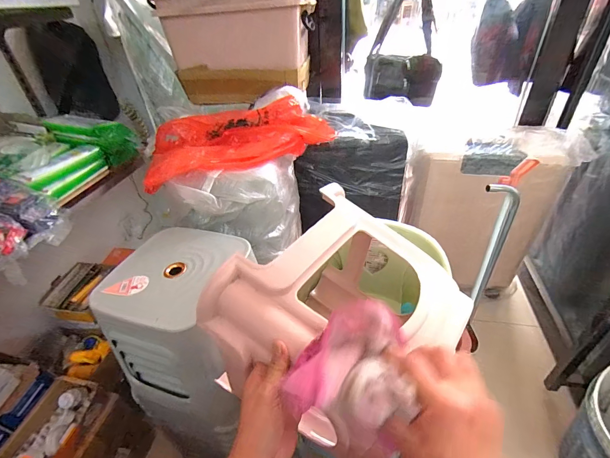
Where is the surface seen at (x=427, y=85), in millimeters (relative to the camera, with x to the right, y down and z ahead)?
(475, -555, 1219)

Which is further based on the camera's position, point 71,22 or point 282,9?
point 71,22

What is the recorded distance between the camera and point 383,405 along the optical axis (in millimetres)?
274

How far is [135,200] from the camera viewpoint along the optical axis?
4.028 ft

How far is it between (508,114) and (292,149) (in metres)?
0.872

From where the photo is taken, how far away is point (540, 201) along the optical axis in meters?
1.007

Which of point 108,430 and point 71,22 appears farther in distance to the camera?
point 71,22

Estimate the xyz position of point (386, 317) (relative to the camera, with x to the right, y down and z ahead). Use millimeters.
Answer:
(84, 91, 325)

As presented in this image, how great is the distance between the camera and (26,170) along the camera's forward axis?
68.5 cm

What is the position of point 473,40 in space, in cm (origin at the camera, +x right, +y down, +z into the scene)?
(60.3, -67.3, 112.9)

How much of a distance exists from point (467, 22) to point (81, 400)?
1.610m

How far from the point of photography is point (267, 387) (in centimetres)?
33.6

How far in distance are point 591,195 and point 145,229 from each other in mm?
1621

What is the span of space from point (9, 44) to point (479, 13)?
1.436m

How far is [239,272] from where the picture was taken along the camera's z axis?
0.404 metres

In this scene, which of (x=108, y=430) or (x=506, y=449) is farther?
(x=506, y=449)

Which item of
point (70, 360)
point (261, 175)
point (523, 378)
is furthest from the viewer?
point (523, 378)

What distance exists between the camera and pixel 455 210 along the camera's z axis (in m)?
1.077

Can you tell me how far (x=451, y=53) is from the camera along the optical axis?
115.6cm

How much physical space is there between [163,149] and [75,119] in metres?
0.274

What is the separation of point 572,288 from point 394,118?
2.835 ft

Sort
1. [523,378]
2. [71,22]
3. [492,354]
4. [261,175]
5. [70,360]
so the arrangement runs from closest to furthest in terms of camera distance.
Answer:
[261,175] → [70,360] → [71,22] → [523,378] → [492,354]

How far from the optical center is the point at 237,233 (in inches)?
31.27
